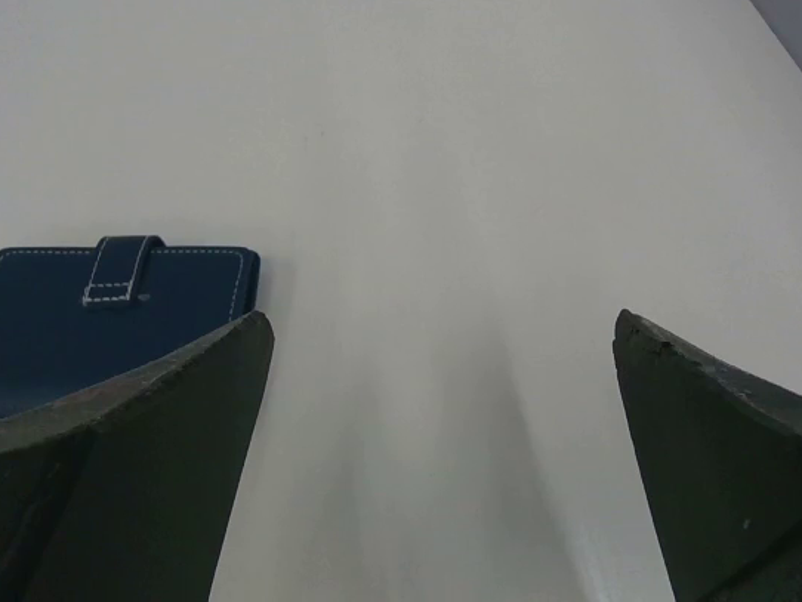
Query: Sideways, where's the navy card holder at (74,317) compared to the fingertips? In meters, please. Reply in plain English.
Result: About 0.143 m left, I think.
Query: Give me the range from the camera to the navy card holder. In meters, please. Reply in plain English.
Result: Its depth is about 0.220 m.
